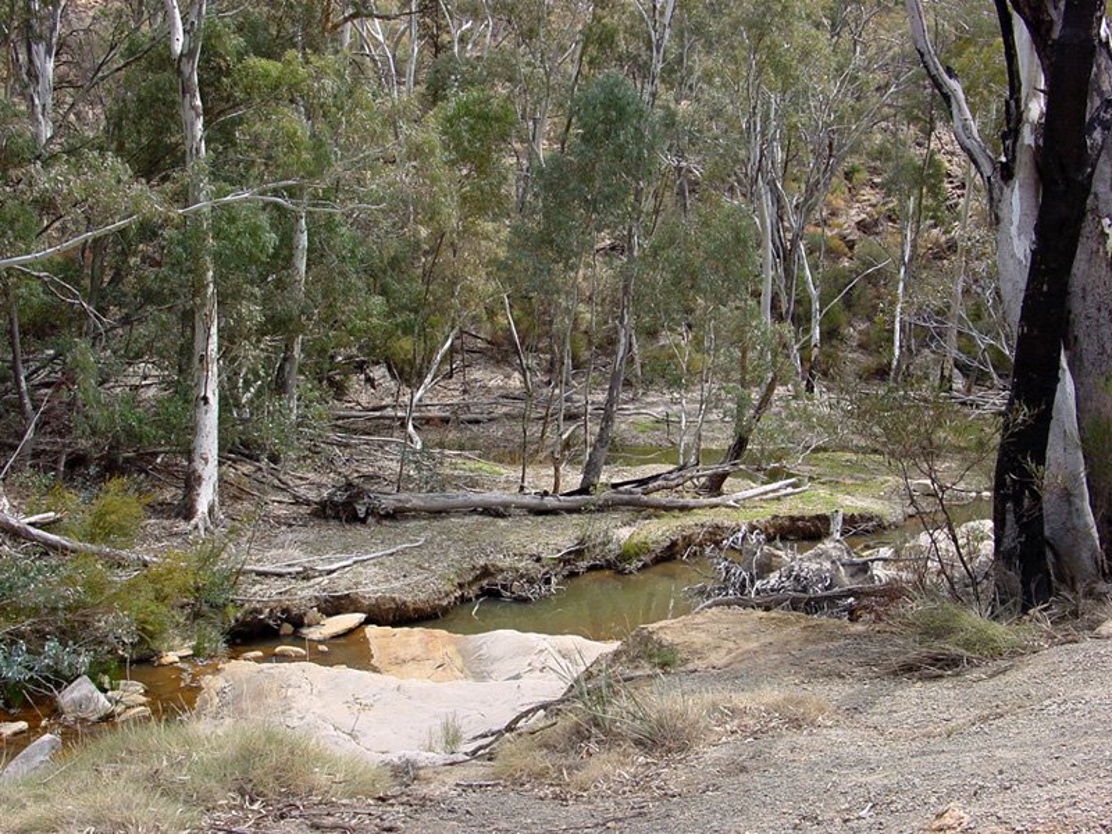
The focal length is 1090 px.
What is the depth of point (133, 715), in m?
9.08
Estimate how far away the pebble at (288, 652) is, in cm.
1103.1
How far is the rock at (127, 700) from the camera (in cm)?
949.2
